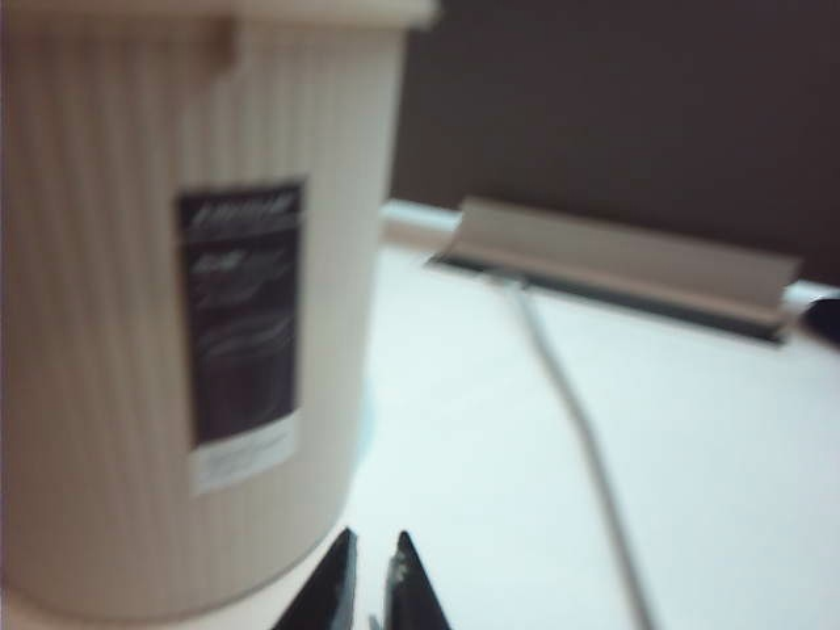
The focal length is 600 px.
closer one (the low grey rail near (630,263), the table near (526,460)): the table
the low grey rail near (630,263) tip-to-tip length: 0.369m
distance the trash can near (105,330) to the table near (526,460): 0.268m
